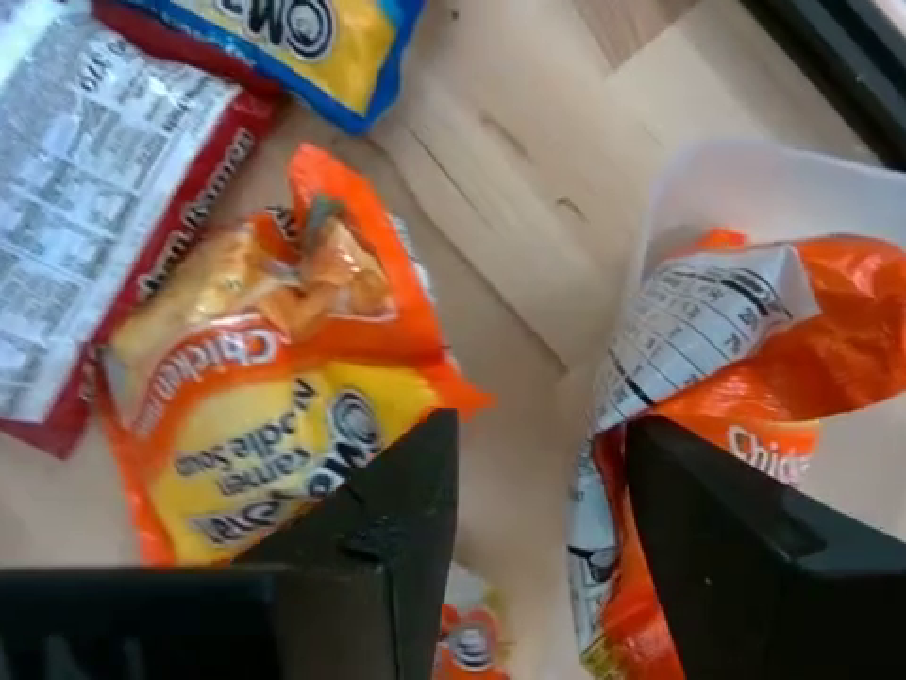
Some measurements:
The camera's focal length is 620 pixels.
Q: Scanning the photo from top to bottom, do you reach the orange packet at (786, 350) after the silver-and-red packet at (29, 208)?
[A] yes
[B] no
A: [A]
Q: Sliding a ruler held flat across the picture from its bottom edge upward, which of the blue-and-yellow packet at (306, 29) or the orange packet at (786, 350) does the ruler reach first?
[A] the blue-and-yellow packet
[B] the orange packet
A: [B]
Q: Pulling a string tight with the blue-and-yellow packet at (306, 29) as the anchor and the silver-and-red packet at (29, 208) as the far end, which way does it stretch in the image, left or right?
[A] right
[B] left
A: [B]
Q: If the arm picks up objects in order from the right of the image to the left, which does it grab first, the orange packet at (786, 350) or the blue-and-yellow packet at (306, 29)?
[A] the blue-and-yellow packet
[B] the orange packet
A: [B]
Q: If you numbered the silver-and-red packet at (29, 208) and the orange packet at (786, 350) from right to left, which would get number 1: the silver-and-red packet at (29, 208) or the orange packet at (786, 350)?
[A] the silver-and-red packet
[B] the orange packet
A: [B]
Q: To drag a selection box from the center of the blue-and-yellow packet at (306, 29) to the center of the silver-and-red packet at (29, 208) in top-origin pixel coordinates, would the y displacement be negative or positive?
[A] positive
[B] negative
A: [A]
